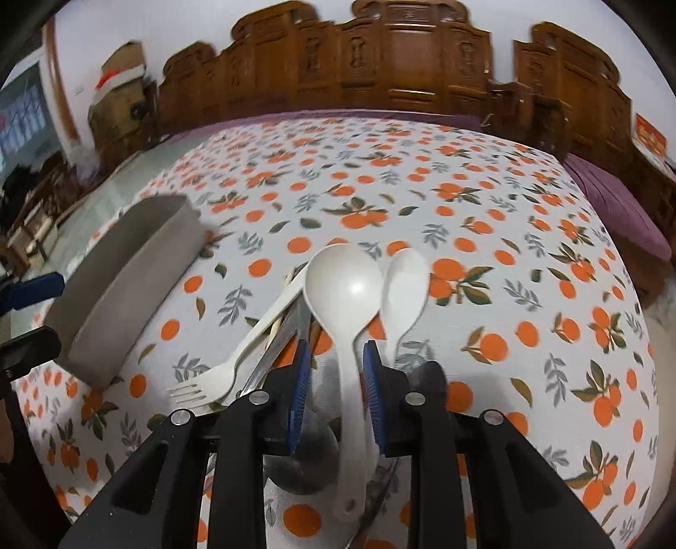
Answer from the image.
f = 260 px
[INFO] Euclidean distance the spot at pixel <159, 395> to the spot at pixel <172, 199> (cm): 20.3
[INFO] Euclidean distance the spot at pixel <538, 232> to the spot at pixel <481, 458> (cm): 26.1
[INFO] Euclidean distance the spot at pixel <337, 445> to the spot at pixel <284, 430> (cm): 7.0
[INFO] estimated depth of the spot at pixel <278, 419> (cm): 7.2
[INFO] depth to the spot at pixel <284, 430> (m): 0.068
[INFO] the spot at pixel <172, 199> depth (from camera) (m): 0.235
